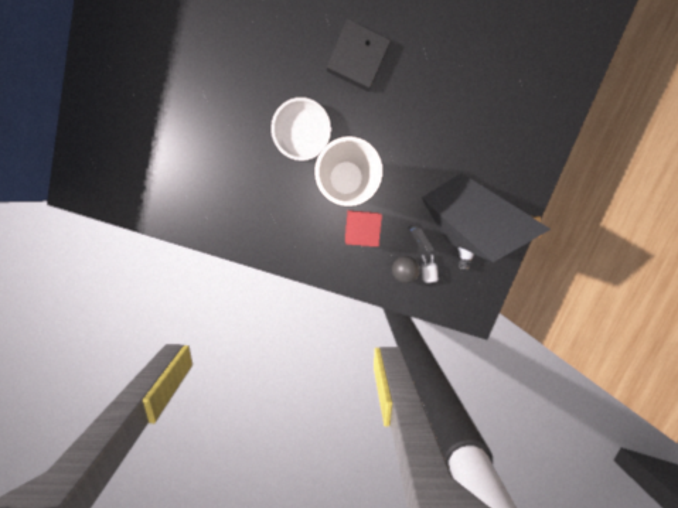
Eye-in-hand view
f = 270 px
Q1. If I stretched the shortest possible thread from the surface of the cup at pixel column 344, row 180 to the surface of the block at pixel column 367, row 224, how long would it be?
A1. Approx. 0.7 inches

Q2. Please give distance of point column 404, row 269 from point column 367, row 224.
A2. Approx. 3.6 inches

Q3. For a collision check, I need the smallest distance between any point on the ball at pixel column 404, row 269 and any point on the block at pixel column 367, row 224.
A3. Approx. 1.7 inches

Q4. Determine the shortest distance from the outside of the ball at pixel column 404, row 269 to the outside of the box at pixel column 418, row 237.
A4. Approx. 0.8 inches

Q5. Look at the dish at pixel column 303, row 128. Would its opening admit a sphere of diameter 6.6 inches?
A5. No

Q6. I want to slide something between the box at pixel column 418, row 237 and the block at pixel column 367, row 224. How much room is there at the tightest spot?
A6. Approx. 2.0 inches

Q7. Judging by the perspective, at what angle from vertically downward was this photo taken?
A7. Approx. 12 degrees

